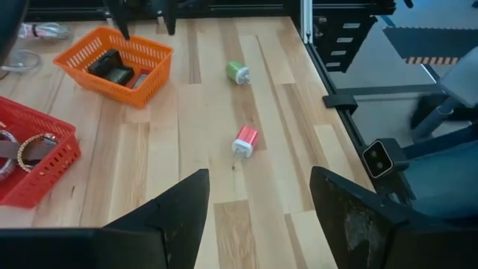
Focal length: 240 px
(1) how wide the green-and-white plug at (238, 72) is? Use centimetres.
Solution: 4.2 cm.
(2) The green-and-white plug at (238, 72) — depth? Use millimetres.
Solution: 427 mm.
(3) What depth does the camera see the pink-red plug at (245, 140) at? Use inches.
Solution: 13.6 in.
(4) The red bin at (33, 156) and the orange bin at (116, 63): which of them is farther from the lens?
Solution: The orange bin.
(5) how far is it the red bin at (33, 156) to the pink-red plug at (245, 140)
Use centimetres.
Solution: 28.2 cm.
